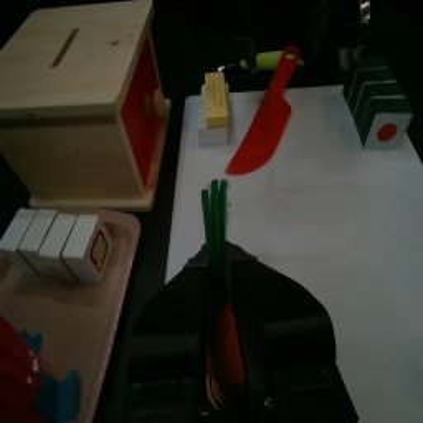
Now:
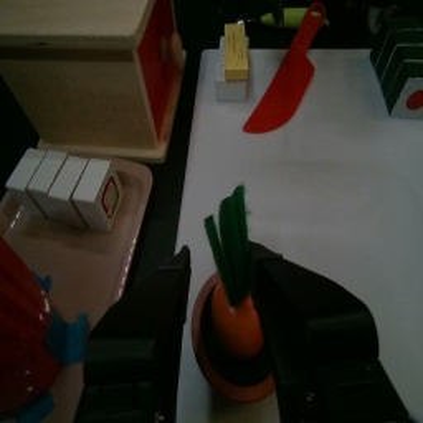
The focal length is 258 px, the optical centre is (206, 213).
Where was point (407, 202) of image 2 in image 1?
[384, 230]
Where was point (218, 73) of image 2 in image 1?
[200, 121]
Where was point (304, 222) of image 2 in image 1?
[287, 258]
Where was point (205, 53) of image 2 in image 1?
[188, 100]
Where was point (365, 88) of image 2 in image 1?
[340, 122]
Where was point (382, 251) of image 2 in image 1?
[363, 282]
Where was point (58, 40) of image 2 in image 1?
[46, 110]
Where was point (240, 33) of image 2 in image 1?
[219, 81]
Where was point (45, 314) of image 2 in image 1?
[34, 376]
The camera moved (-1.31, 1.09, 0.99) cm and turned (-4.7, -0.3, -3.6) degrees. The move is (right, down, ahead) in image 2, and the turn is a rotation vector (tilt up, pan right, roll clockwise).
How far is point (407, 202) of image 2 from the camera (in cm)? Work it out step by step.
In image 1: (384, 230)
Lens distortion: small
Without the rotation = (384, 230) rotated by (4.7, 0.3, 3.6) degrees = (385, 220)
Disparity in x = 385 - 407 = -22 px
Pixels from centre = 385 - 206 = 179 px
Depth = (focal length · move right - pixels from centre · move ahead) / disparity = (258 · (-1.31) - 179 · 0.99) / (-22) = (-337.98 - 177.21) / (-22) = -515.19 / (-22) = 23.4 cm
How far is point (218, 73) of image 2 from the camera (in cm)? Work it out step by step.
In image 1: (200, 121)
Lens distortion: small, but non-square pixels can throw off triangulation
Depth ≈ 29.3 cm
